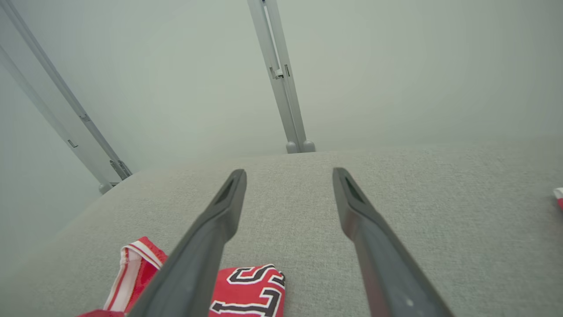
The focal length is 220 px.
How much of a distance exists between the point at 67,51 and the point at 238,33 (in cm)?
82.2

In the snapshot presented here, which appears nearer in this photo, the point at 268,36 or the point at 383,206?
the point at 383,206

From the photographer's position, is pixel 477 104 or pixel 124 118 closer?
pixel 477 104

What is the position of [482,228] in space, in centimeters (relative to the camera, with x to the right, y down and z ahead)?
(22.2, 7.8, 23.1)

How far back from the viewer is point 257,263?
267 millimetres

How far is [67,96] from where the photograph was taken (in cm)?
100.8

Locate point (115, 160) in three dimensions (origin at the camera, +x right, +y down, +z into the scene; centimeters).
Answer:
(-93.5, 1.8, 119.6)

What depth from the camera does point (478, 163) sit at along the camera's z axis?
1.041ft

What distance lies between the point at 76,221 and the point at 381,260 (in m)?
0.679

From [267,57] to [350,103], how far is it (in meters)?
0.295

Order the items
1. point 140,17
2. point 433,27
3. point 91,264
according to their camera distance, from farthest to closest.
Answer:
point 140,17, point 433,27, point 91,264

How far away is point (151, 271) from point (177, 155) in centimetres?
86.5

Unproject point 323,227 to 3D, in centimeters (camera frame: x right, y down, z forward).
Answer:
(5.5, 9.2, 28.5)

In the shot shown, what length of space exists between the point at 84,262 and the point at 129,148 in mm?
925

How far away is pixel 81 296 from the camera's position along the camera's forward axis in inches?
11.70

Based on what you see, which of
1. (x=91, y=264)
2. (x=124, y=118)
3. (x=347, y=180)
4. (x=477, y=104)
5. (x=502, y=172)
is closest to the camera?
(x=347, y=180)

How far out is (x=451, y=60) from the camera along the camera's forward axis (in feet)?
1.746

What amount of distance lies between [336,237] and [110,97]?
3.767ft

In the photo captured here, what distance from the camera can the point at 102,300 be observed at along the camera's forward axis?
28.3 cm

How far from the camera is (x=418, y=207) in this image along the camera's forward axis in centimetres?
27.5

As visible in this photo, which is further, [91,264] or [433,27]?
[433,27]

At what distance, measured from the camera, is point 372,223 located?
7.7 centimetres

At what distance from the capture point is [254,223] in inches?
12.75
